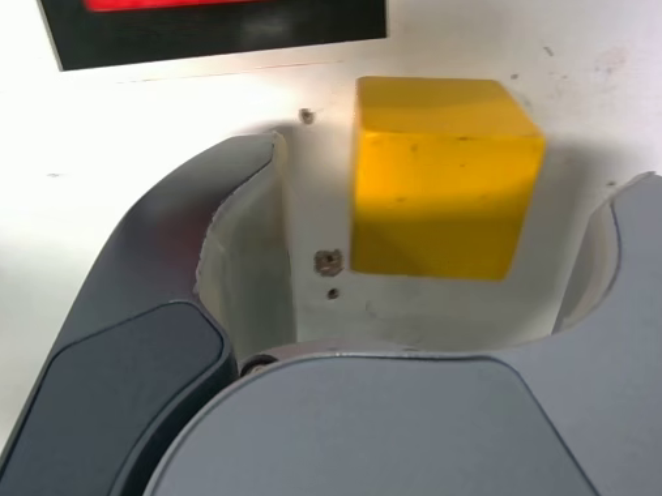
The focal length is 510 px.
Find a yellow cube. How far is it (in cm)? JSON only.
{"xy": [445, 179], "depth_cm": 11.5}
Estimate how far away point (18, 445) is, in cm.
6.0
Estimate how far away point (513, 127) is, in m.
0.113
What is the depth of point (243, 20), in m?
0.141
